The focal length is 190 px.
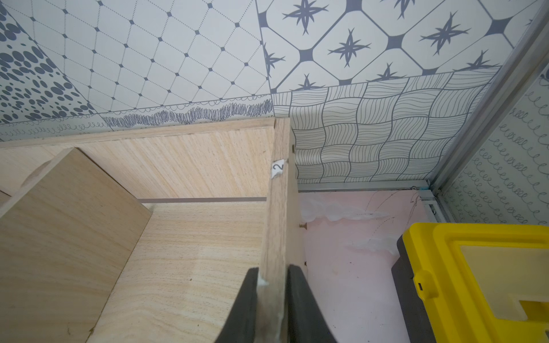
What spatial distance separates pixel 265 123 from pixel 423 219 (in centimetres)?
47.3

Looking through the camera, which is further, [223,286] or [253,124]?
[223,286]

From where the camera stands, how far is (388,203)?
47.4 cm

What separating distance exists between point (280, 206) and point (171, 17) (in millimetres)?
352

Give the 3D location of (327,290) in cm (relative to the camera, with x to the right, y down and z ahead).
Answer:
(11.1, 22.6, 38.3)

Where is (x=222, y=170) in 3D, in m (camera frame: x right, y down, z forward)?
(-0.048, 0.001, 0.186)

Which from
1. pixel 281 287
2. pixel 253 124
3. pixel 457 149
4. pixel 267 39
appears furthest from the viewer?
pixel 457 149

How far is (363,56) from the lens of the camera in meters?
0.314

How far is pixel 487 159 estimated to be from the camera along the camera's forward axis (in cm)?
37.3

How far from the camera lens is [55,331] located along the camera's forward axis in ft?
0.516

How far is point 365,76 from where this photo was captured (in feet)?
1.102

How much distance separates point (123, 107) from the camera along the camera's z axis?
432 millimetres

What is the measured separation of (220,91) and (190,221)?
25.1 cm

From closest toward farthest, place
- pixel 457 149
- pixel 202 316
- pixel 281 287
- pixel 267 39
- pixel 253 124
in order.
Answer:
pixel 281 287 < pixel 253 124 < pixel 202 316 < pixel 267 39 < pixel 457 149

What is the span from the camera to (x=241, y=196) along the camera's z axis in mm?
215

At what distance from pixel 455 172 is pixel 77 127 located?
92.5 centimetres

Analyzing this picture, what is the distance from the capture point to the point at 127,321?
0.181 metres

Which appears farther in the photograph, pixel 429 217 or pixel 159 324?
pixel 429 217

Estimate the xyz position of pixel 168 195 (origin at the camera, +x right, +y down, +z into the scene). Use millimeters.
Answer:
(-120, 29, 224)

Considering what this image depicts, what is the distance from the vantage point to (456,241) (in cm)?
24.2

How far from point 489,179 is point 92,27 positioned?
76.4 cm

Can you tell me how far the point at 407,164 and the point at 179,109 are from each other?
55.3 centimetres
